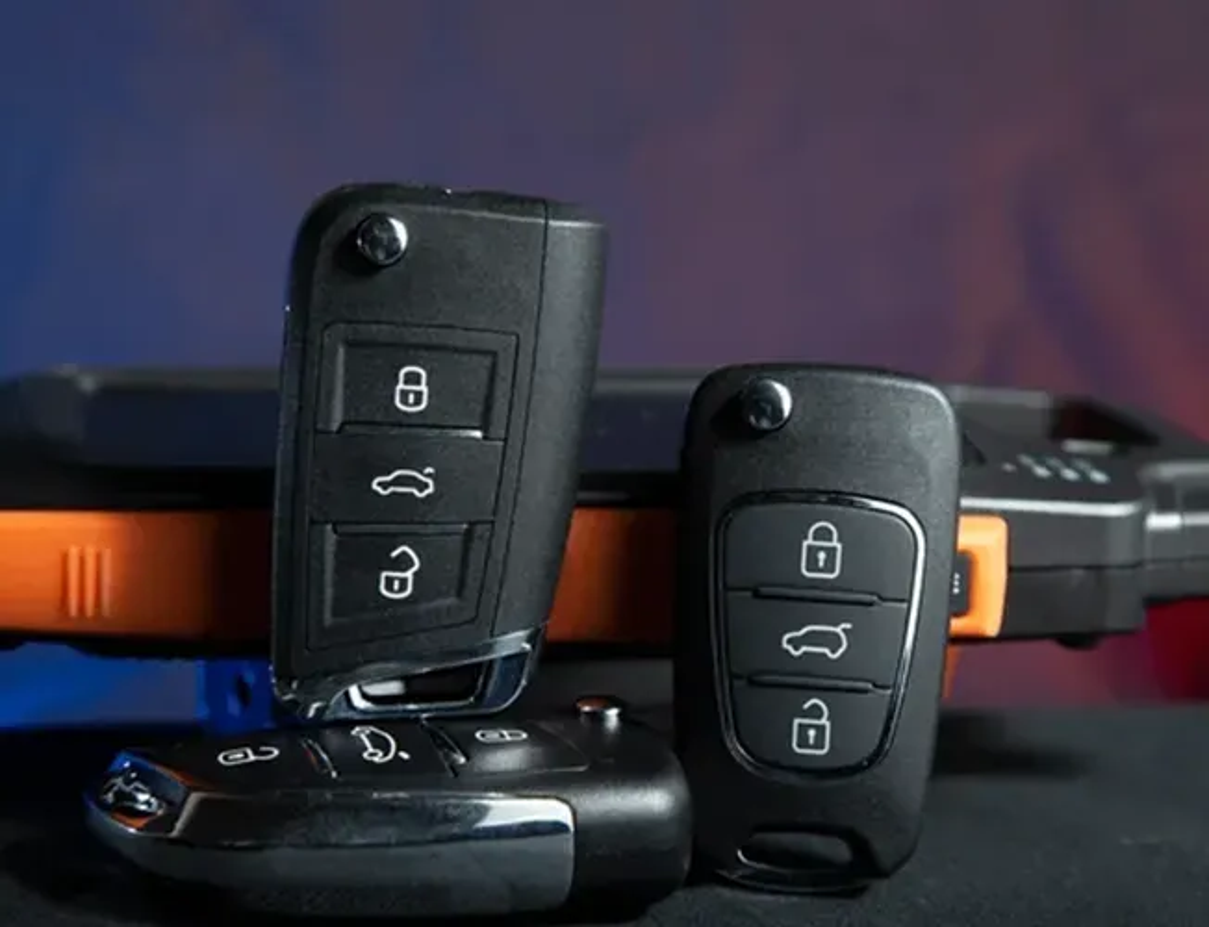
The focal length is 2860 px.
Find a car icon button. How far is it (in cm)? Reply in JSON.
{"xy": [405, 479], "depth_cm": 41.0}
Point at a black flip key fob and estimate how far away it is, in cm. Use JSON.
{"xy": [408, 816], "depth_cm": 38.4}
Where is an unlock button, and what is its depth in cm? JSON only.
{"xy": [395, 579], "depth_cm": 41.2}
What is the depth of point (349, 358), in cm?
40.5
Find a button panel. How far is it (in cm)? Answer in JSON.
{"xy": [405, 477], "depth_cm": 41.0}
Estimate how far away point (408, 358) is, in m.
0.41
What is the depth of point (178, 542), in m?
0.43
